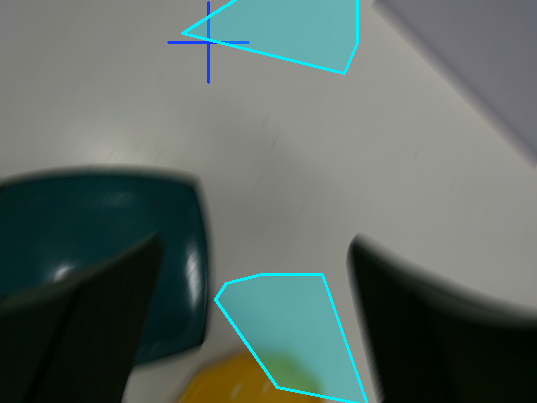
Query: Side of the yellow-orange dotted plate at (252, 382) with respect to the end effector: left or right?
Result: Left.
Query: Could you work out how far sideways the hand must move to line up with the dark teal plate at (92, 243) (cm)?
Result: Left by 15.7 centimeters.
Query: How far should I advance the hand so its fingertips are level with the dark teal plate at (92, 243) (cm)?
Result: 8.1 centimeters.
